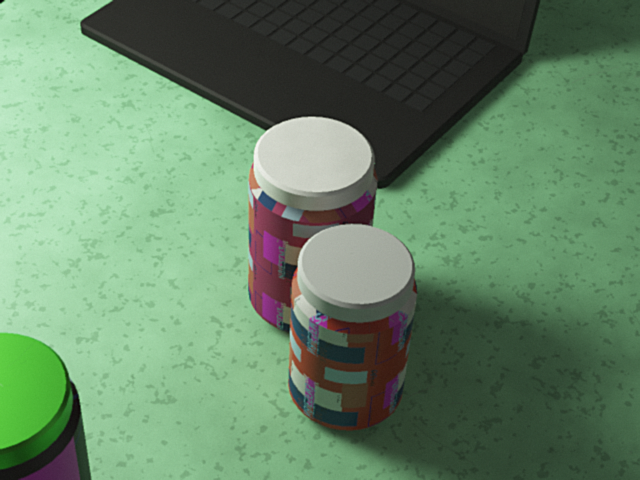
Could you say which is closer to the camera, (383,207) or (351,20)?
(383,207)

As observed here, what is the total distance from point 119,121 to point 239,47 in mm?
122

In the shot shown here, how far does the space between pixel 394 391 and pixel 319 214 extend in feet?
0.378

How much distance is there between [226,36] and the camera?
1.019 metres

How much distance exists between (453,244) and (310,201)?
183 mm

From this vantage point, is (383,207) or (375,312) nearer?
(375,312)

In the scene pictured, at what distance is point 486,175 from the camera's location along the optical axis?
0.930 meters

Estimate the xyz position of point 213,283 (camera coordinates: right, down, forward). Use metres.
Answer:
(-0.072, 0.029, 0.840)

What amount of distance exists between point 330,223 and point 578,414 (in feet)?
0.651

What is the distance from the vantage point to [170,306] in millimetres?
824

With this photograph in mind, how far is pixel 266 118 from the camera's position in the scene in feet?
3.106

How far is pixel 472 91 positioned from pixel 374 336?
1.139 feet

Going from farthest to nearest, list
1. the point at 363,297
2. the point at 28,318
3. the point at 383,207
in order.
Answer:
the point at 383,207 > the point at 28,318 > the point at 363,297

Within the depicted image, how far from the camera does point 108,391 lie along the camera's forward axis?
77.2cm

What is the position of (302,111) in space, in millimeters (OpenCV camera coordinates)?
(-13, -98, 955)

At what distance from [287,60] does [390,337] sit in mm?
365

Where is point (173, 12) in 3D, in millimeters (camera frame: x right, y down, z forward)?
(-122, -190, 1039)

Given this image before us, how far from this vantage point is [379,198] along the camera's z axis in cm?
90.7

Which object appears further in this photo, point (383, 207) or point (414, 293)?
point (383, 207)

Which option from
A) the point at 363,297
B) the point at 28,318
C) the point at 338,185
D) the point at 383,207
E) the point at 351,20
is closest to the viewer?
the point at 363,297

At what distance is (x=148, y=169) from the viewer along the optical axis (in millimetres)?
918

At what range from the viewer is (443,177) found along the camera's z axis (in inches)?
36.46

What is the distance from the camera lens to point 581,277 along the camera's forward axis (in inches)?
33.83
